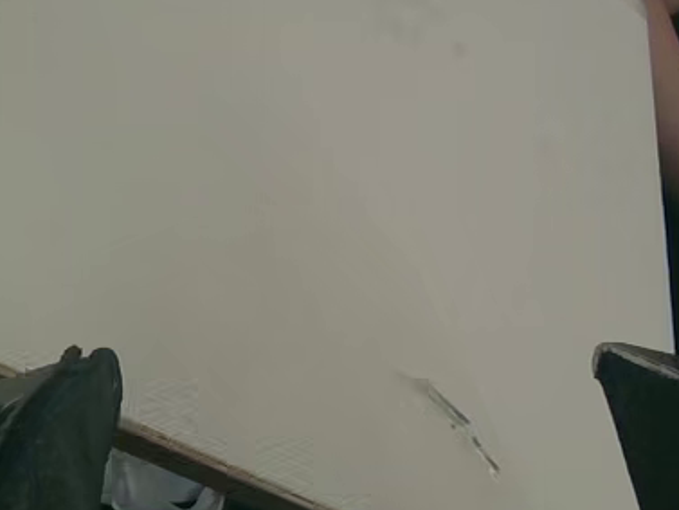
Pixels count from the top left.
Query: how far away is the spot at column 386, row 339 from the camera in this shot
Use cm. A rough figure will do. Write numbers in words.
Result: twenty-one centimetres
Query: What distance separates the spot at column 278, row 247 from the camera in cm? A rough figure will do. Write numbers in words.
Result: twenty-one centimetres
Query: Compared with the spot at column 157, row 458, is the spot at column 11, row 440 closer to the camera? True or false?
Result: true
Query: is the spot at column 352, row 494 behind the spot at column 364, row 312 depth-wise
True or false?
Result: false
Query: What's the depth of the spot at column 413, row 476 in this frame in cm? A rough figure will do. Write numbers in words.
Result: nineteen centimetres
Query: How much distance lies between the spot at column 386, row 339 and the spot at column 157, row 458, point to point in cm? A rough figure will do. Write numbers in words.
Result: eight centimetres
